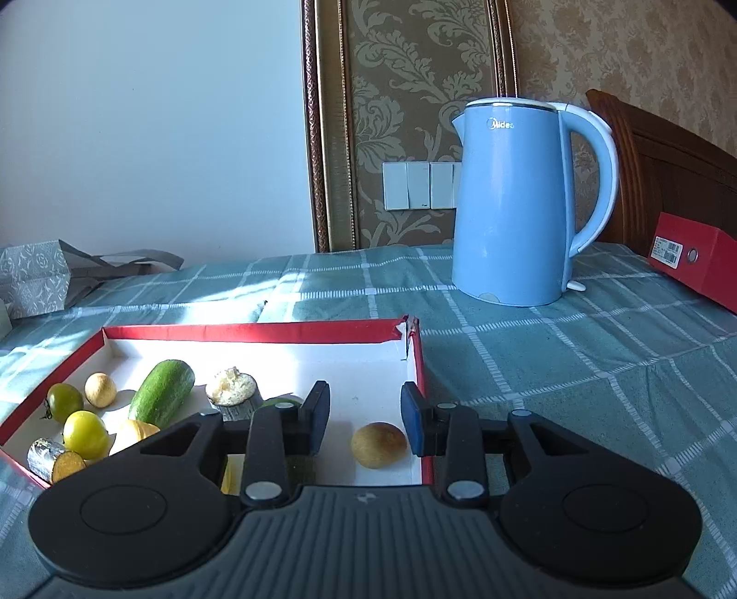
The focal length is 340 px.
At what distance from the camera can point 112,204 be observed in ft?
2.013

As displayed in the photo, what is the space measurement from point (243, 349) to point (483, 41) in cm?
68.3

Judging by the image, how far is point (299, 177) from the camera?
0.618 m

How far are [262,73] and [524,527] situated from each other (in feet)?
2.391

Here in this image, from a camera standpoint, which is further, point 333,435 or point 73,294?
point 73,294

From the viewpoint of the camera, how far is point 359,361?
268 millimetres

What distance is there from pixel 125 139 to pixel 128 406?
660 millimetres

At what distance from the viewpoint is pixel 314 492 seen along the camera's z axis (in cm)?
5.6

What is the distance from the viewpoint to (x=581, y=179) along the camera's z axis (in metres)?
0.648

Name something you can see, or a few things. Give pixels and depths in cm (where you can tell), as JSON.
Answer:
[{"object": "brown fruit", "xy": [378, 445], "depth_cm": 17.0}, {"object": "red box", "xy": [699, 261]}, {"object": "blue kettle", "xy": [511, 203], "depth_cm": 33.5}]

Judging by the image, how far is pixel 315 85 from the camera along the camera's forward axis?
505mm

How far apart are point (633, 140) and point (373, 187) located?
24.91 inches

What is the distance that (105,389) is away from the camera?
0.705 ft

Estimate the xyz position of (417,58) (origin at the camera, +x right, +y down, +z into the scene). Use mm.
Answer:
(95, -456, 508)

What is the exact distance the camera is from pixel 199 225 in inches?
25.52

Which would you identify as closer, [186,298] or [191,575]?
[191,575]

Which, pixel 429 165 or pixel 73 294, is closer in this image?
pixel 73 294

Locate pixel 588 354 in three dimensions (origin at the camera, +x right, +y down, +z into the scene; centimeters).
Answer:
(20.4, 4.3, 26.5)
